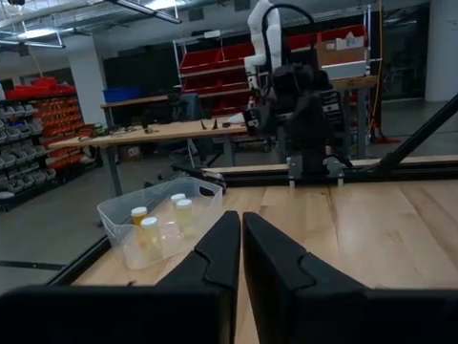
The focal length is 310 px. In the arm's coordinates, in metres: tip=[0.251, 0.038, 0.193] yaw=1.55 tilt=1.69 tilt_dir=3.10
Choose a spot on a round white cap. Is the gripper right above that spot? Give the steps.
Round white cap: at (150, 223)
Spot straight below the gripper: below the picture
Offset right in the picture ≈ -0.128 m
Offset up in the picture ≈ 0.343 m
Picture right, in the arm's axes = (cos(yaw), sin(yaw)) = (cos(1.55), sin(1.55)) = (0.021, 1.000)
Picture up, in the arm's axes = (-sin(yaw), cos(yaw)) = (-1.000, 0.021)
Move = offset right · picture right + offset up · picture up = -0.128 · (0.021, 1.000) + 0.343 · (-1.000, 0.021) = (-0.346, -0.121) m
New position = tip + move = (0.251, 0.038) + (-0.346, -0.121) = (-0.095, -0.083) m
Length of the move = √((-0.346)² + (-0.121)²) = 0.367 m
Lined up (within 0.02 m)? 0.367 ≥ 0.02, so no
